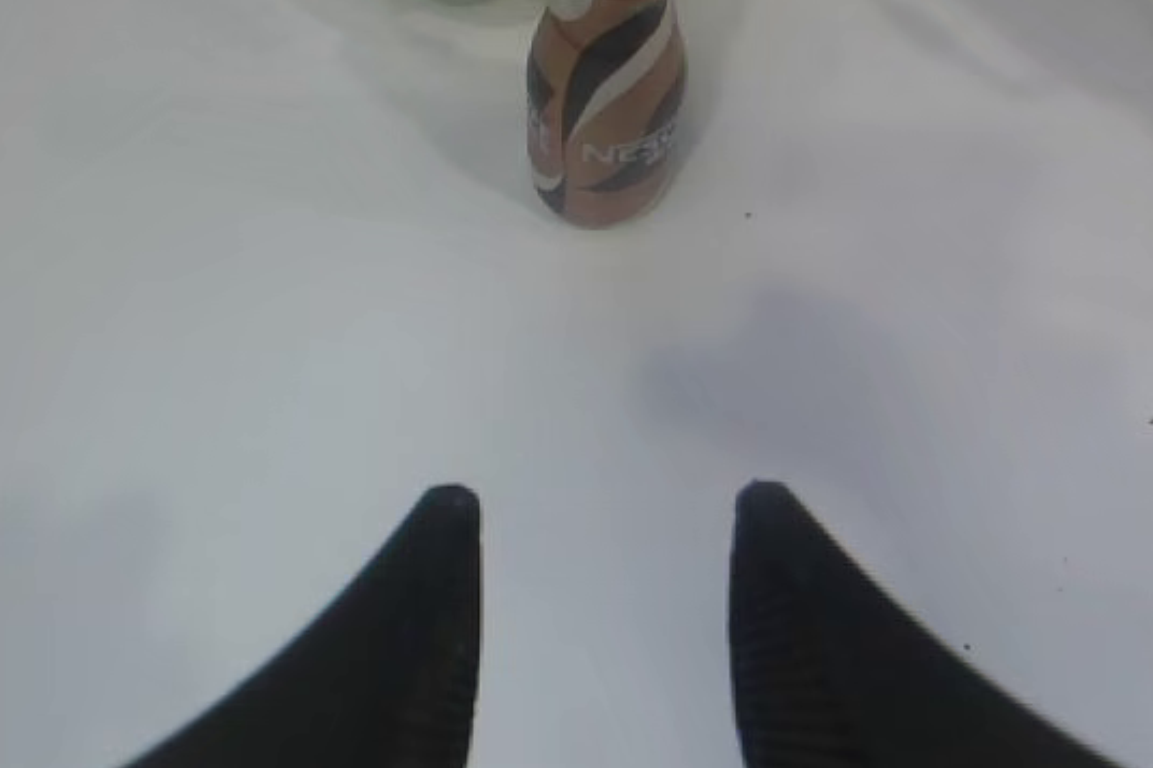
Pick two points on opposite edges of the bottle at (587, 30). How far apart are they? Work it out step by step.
Actual size ≈ 4.5 cm
Edge pixels: (538, 30), (678, 30)
Size in pixels = 678 - 538 = 140 px
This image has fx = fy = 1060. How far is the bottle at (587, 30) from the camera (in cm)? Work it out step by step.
Depth = focal length · actual size / size in pixels = 1060 · 4.5 / 140 = 34.1 cm
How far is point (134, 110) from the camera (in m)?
0.45
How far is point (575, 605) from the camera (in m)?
0.37
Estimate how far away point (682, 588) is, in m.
0.38
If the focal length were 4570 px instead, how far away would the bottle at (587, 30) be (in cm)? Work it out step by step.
Depth = focal length · actual size / size in pixels = 4570 · 4.5 / 140 = 146.9 cm
